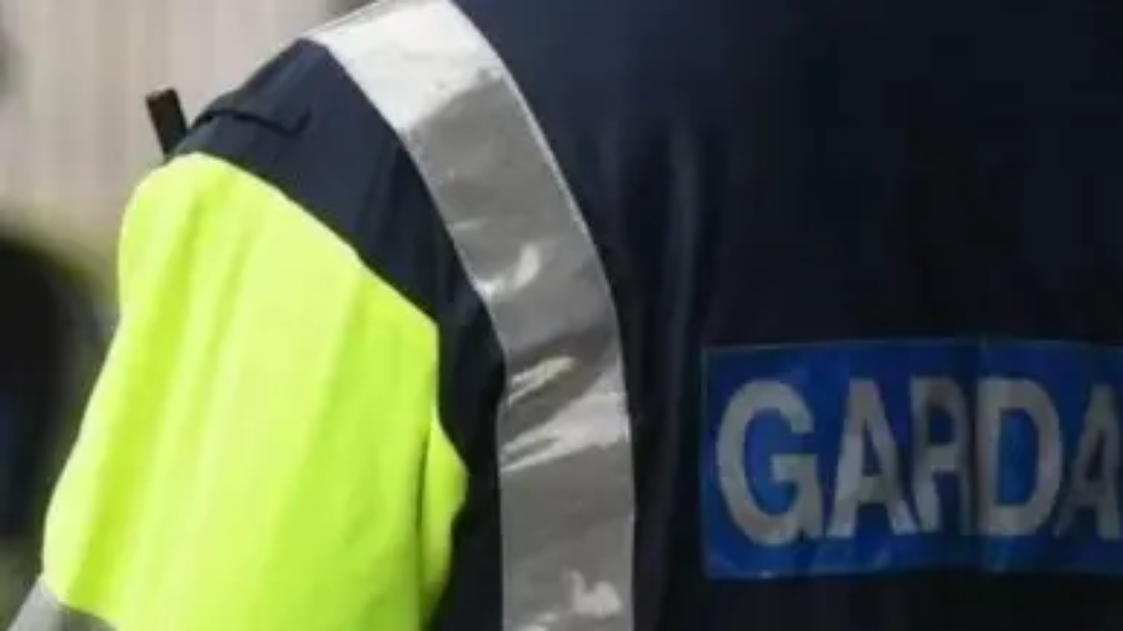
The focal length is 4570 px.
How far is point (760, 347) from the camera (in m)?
1.849
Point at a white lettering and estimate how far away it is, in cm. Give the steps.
Location: (920, 460)
Endpoints: (717, 460), (1121, 460)
Size in pixels = 1121 - 717 = 404 px
Physical size ~ 16.7 cm
Depth = focal length * physical size / size in pixels = 4570 * 16.7 / 404 = 188.9 cm
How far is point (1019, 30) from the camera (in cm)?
192.9
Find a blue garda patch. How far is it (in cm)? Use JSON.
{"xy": [929, 457], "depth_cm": 188.7}
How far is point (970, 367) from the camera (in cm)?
189.2
